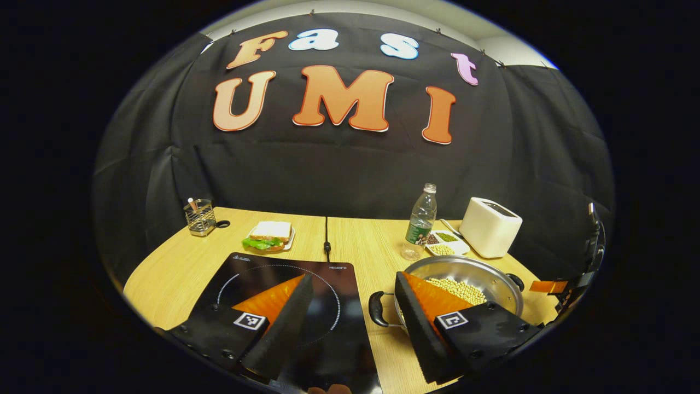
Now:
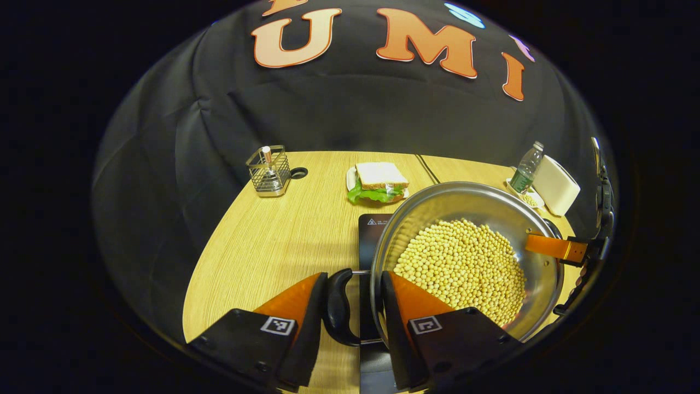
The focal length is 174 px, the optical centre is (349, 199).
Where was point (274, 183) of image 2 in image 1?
[201, 225]
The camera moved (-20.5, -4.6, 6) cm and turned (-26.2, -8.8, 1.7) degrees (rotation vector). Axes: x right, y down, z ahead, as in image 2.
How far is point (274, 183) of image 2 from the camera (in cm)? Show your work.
Match in image 1: (201, 225)
Lens distortion: too large to triangulate
Depth ≈ 38.5 cm
